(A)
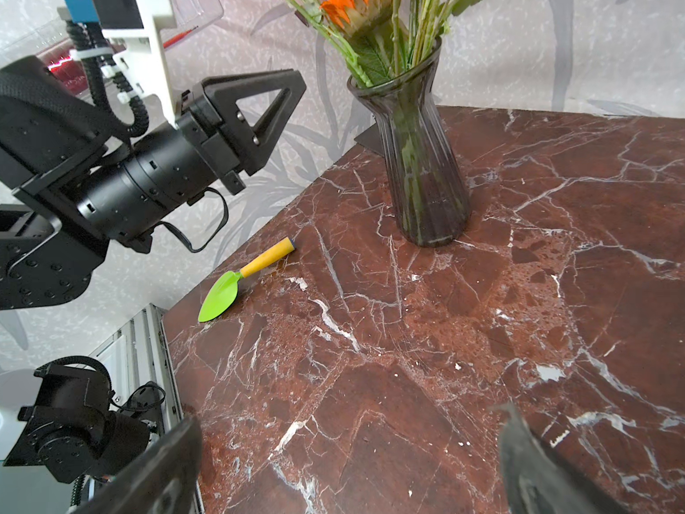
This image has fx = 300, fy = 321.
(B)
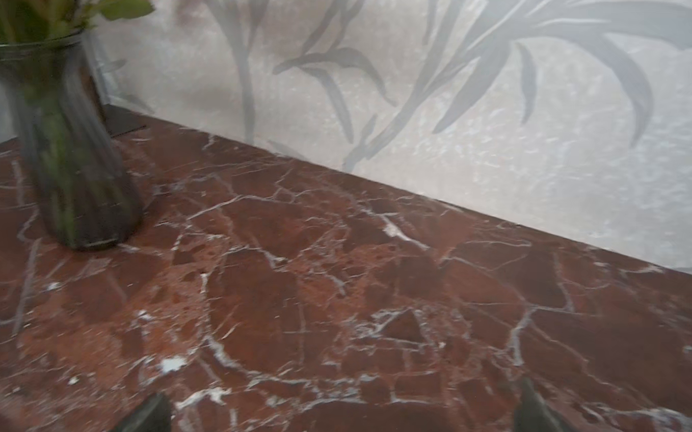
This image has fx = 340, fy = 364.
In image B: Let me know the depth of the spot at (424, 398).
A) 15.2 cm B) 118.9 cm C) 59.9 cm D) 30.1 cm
D) 30.1 cm
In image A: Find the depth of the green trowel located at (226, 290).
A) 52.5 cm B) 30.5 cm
A) 52.5 cm
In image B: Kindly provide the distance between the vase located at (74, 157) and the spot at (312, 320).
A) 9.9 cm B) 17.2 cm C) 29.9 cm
C) 29.9 cm
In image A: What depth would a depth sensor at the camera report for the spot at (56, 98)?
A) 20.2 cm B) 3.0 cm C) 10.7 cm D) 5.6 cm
A) 20.2 cm
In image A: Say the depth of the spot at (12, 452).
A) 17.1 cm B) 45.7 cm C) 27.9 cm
C) 27.9 cm
